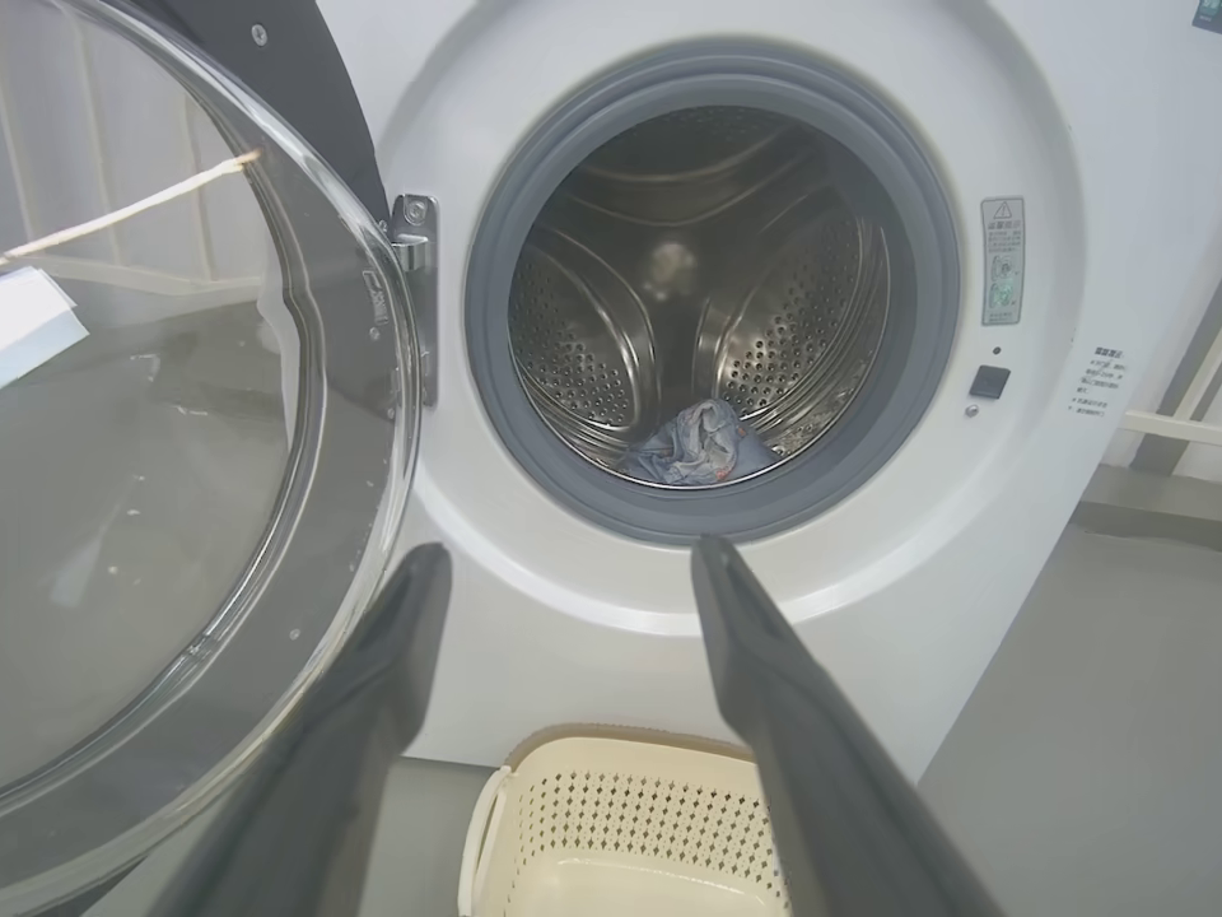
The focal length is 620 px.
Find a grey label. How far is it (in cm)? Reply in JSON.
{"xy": [1003, 261], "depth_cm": 37.6}
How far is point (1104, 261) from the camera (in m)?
0.358
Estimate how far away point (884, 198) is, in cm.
36.7
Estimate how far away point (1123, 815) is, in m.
0.608
